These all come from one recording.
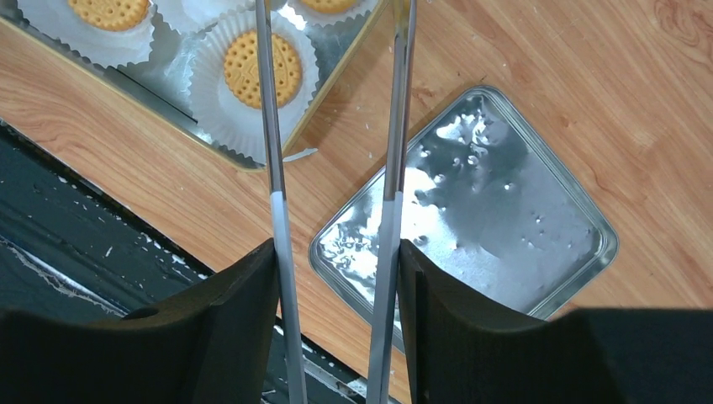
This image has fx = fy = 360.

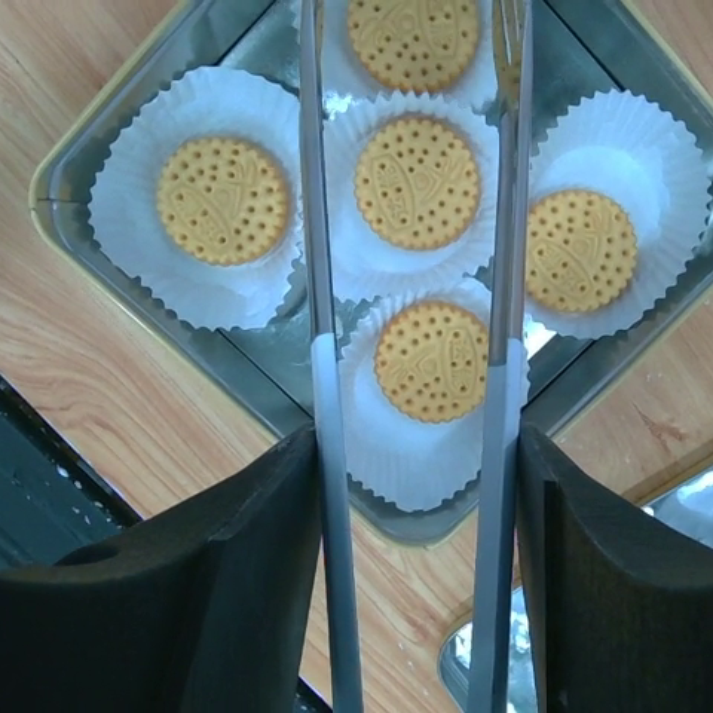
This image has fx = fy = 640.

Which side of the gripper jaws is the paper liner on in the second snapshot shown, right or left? left
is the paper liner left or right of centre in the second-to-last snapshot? left
